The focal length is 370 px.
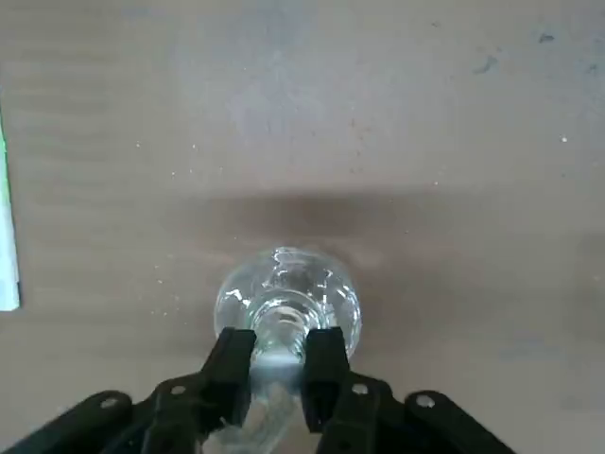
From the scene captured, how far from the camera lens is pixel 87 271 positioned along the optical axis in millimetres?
239

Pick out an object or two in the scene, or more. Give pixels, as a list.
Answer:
- clear burner [288,301]

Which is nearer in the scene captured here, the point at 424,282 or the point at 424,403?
the point at 424,403

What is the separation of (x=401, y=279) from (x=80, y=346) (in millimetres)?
223

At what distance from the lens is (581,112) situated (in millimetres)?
210

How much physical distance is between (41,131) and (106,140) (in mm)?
41

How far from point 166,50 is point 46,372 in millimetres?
232

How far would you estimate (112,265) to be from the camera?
238mm

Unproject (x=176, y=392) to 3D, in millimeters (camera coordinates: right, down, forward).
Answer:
(-35, 44, 98)

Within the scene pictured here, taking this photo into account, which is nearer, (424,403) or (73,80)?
(424,403)

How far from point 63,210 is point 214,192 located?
98 millimetres

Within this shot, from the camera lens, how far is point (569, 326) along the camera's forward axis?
23.8 cm

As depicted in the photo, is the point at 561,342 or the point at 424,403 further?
the point at 561,342

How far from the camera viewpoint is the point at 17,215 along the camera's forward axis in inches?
9.15

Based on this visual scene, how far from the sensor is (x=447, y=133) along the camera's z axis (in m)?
0.215

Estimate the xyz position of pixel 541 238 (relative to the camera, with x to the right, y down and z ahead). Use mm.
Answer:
(147, 5, 226)

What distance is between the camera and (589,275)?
230mm

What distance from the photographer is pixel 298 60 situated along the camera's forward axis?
209 millimetres
